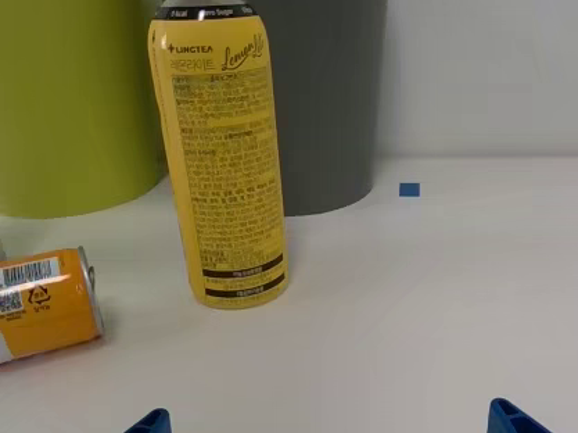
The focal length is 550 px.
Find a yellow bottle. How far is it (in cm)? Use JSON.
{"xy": [211, 64], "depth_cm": 26.4}
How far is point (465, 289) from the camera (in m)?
0.347
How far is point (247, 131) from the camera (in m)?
0.285
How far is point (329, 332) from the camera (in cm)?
30.9
